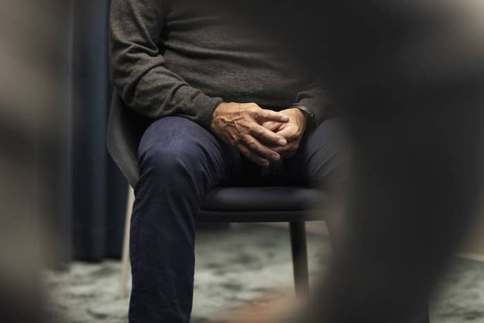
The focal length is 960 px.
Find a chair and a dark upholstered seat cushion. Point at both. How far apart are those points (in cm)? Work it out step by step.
Chair: at (218, 196), depth ≈ 225.1 cm
Dark upholstered seat cushion: at (263, 199), depth ≈ 225.8 cm
Difference across the image ≈ 10.4 cm
Depth difference = 225.8 - 225.1 = 0.7 cm
Distance = √(difference across the image² + depth difference²) = √(10.4² + 0.7²) = 10.4 cm
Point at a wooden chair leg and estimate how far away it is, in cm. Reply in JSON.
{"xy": [126, 247], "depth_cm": 312.2}
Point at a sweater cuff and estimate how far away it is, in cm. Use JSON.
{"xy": [207, 109], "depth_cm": 227.3}
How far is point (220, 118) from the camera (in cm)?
226.3
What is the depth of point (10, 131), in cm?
111.3
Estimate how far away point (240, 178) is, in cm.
235.9
